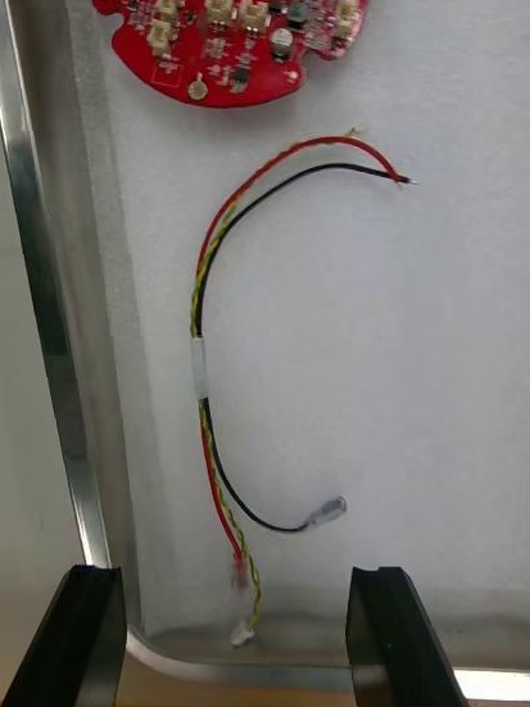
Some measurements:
[request] What's the depth of the metal tray at (42, 311) in this frame? Tell me briefly.
[reply] 17.3 cm from the camera.
[request] how about pixel (67, 551), is it farther than 10 cm from the camera
(yes/no)
[reply] Yes
[request] How far away from the viewer does the round red circuit board at (231, 17) sit? Answer in a sentence.
[reply] I'd estimate 15.5 cm.
[request] What's the depth to pixel (489, 31)? Tell me briefly.
[reply] About 16.1 cm from the camera.
[request] Kindly provide the distance between the round red circuit board at (231, 17) and pixel (17, 157). Tell me briefly.
[reply] About 8.3 cm.
[request] For pixel (12, 393) and pixel (17, 157), how much farther from the camera is the first? Tell me briefly.
[reply] 5.9 cm, approximately.
